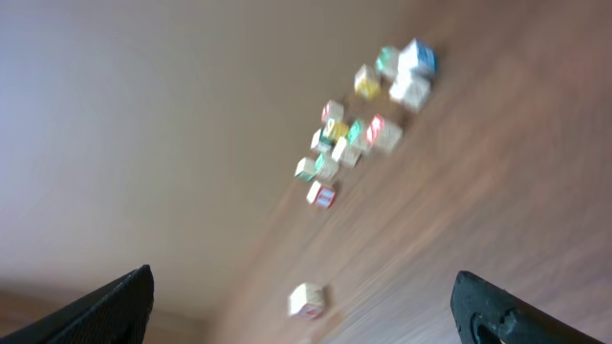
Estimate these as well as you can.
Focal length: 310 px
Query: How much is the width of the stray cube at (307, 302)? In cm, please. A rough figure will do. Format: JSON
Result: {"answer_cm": 5}
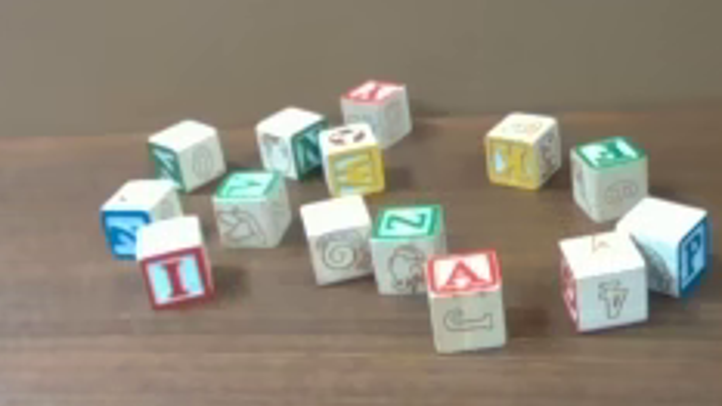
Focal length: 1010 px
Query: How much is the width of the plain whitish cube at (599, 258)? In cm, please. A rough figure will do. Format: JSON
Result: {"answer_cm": 3}
